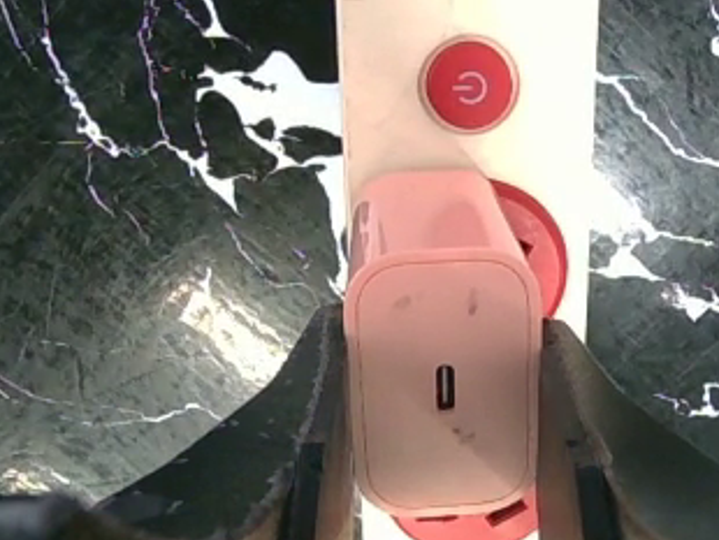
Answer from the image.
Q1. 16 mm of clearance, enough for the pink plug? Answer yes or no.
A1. No

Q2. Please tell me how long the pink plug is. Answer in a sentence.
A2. The physical length of the pink plug comes to roughly 56 mm.

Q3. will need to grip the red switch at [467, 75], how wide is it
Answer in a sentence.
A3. The width across the red switch at [467, 75] works out to 16 mm.

